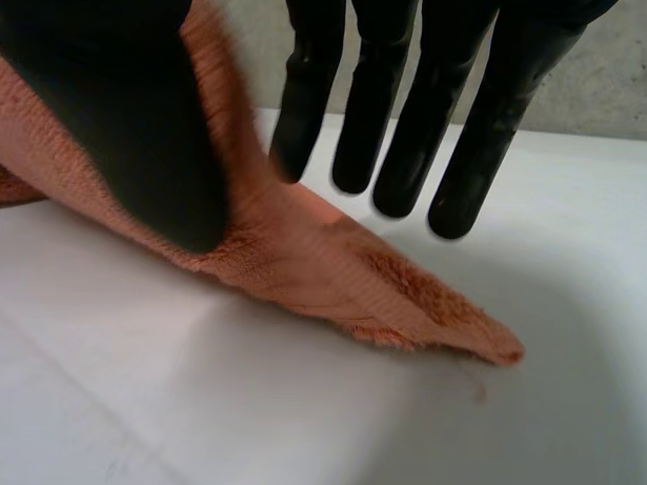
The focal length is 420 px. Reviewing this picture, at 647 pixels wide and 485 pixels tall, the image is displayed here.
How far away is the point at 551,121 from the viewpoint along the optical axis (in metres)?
0.49

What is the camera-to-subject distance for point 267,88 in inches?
29.24

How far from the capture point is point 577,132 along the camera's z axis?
0.48 m

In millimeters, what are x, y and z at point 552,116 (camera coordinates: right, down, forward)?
(275, -151, 493)

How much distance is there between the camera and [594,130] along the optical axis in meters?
0.47

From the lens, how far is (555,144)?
1.392 ft

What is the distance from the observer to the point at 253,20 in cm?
71.1

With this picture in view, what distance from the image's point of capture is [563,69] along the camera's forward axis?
1.545ft

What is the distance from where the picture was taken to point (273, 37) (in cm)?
69.7

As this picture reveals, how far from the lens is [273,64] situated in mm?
716
